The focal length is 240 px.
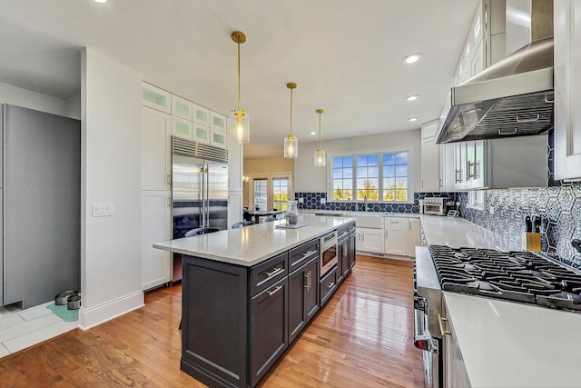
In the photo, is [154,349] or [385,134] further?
[385,134]

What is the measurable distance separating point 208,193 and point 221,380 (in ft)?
8.67

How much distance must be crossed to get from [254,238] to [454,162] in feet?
7.22

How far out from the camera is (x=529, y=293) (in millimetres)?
904

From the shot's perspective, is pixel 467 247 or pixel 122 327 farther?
pixel 122 327

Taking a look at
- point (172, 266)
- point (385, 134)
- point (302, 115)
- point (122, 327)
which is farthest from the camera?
point (385, 134)

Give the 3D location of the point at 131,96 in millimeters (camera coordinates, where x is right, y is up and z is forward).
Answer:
(-1779, 1085, 2666)

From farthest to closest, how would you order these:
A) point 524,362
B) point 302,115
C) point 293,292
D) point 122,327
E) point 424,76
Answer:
point 302,115, point 424,76, point 122,327, point 293,292, point 524,362

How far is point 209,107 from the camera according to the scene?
3.78 metres

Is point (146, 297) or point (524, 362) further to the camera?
point (146, 297)

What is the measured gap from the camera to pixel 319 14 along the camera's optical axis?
1820mm

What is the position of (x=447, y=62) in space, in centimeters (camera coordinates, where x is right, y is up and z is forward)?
(161, 136, 246)

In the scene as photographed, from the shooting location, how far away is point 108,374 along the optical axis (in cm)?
169

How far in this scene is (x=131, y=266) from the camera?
2645mm

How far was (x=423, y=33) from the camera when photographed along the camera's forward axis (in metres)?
2.03

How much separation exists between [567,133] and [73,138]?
13.9ft

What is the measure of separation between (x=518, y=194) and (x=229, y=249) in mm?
2223

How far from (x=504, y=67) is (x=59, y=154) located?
4.18m

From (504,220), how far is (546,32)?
4.97 ft

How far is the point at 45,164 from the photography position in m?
2.77

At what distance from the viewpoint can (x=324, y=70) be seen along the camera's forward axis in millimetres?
2631

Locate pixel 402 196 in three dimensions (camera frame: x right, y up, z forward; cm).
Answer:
(243, -6, 518)

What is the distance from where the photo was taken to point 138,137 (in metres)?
2.73
